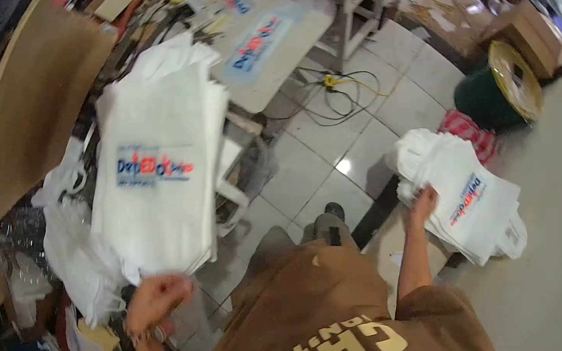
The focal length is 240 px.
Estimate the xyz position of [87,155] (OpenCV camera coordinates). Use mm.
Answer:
(-809, -101, 744)

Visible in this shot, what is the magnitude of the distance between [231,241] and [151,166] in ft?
3.36

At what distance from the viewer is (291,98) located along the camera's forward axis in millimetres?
1317

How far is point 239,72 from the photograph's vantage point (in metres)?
0.63

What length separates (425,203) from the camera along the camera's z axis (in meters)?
0.54

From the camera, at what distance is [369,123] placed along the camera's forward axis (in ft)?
4.16

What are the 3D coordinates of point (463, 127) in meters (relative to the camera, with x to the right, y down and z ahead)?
(1.071, -0.302, 1.067)

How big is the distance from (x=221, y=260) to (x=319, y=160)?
860mm

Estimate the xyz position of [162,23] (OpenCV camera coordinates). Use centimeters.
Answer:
(-45.1, -60.2, 69.3)

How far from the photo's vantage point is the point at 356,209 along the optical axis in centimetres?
123.8

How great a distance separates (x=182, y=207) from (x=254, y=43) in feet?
1.69

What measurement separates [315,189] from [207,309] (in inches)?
41.55

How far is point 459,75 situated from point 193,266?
1.82 m

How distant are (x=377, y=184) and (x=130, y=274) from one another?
1188 millimetres

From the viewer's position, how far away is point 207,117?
1.381 ft

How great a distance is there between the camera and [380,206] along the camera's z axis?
44.35 inches

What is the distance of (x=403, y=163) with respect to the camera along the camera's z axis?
2.460ft

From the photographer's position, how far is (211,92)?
41.4cm
